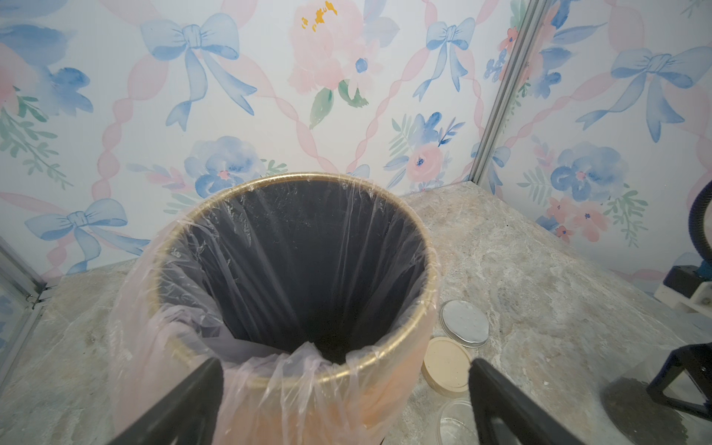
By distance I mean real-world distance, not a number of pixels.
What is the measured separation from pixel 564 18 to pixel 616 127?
0.28 m

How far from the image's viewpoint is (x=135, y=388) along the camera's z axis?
0.14m

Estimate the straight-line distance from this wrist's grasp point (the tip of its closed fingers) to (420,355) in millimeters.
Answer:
97

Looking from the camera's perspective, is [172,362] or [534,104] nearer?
[172,362]

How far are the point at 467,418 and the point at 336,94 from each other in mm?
604

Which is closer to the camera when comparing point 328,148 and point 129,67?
point 129,67

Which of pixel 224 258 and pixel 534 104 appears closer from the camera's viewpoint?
pixel 224 258

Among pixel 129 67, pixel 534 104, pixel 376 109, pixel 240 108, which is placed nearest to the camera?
pixel 129 67

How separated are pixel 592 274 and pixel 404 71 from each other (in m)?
0.61

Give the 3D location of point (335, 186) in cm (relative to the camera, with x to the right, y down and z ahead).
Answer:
(-1.8, -4.4, 29.1)

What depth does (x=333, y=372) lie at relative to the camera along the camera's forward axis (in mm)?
129

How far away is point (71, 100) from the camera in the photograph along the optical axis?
1.275 feet

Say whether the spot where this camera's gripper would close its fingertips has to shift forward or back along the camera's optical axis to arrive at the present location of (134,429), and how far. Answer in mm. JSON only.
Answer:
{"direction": "back", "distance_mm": 38}

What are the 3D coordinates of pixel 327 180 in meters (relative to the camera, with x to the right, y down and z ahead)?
(-0.027, -0.051, 0.290)

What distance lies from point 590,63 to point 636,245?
0.41 metres

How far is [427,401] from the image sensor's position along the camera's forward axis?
1.166 ft

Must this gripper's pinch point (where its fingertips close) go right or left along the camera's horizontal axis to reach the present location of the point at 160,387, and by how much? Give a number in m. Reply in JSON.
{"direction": "left", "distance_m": 0.103}

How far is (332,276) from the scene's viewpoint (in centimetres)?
33.0

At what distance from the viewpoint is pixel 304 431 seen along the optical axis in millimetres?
126

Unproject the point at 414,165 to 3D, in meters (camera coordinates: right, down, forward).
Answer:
(0.198, -0.180, 0.775)

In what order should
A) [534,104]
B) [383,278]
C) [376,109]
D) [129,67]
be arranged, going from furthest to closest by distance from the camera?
[534,104], [376,109], [129,67], [383,278]

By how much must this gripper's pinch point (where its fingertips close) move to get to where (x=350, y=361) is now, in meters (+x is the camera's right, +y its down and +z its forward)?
(0.000, 0.017, 0.039)

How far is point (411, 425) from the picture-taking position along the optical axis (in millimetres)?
334

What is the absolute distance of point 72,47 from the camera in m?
0.36

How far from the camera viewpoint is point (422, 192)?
79.0cm

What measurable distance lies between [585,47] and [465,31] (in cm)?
27.3

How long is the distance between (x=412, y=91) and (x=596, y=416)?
673mm
